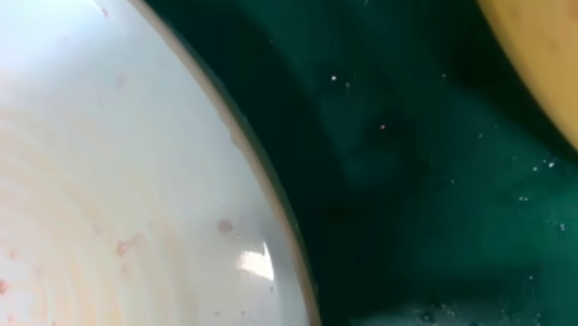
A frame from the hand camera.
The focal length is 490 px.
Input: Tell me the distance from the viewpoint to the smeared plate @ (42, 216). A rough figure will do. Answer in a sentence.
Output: It's about 119mm away.
